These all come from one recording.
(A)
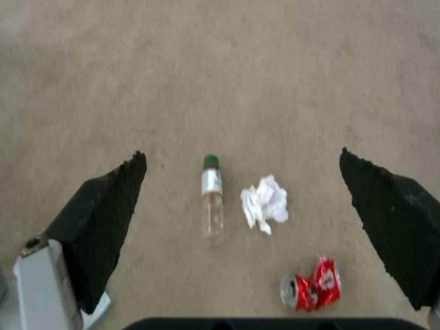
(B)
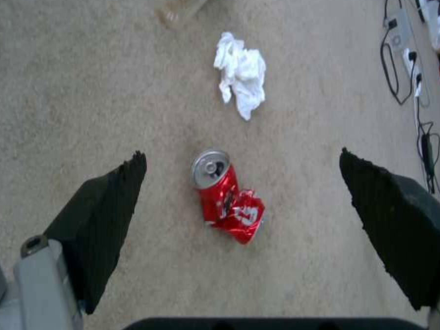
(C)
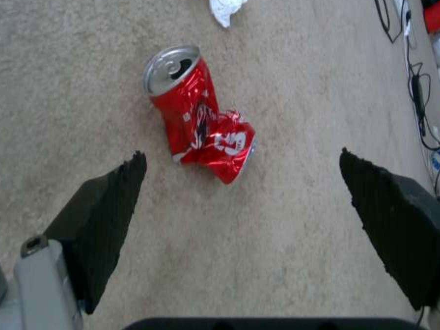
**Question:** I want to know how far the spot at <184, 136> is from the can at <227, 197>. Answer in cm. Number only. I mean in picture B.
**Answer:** 9.3

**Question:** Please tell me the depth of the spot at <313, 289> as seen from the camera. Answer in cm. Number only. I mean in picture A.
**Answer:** 48.3

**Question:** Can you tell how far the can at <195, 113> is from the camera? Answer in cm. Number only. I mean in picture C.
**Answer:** 20.4

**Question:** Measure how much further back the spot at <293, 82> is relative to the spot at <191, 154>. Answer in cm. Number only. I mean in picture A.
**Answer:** 11.9

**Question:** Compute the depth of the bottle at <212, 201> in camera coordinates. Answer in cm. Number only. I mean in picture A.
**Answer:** 56.3

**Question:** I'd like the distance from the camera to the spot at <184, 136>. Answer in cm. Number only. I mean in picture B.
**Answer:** 34.2

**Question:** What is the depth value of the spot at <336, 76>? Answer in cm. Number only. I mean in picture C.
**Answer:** 55.6

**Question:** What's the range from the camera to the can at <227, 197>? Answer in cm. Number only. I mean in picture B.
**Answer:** 30.7

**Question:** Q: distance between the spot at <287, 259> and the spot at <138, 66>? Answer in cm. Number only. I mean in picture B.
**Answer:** 35.1

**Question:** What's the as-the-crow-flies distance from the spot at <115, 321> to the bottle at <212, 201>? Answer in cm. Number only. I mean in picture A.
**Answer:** 27.5

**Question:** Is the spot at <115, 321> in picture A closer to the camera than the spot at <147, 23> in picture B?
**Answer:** No

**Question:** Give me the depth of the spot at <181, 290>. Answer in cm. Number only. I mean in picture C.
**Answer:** 23.0

